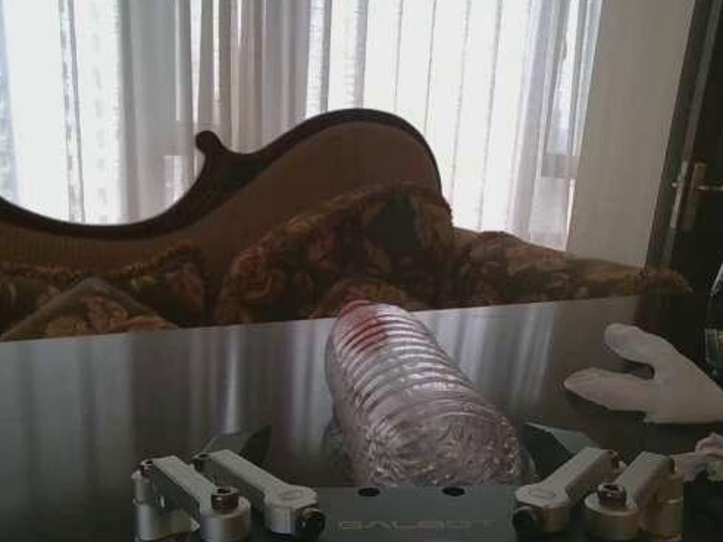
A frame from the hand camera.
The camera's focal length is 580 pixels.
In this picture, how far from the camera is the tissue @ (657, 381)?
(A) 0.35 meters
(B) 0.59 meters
(A) 0.35 meters
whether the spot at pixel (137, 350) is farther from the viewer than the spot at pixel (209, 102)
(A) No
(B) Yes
(A) No
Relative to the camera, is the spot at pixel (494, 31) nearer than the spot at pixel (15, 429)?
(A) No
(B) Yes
(A) No
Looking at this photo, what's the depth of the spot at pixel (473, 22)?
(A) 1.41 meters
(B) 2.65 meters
(B) 2.65 meters
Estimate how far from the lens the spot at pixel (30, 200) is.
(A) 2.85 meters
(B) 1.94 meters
(B) 1.94 meters
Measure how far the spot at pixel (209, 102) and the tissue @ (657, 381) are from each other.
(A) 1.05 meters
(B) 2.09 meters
(B) 2.09 meters
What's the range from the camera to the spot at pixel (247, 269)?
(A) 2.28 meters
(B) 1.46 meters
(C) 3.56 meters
(B) 1.46 meters
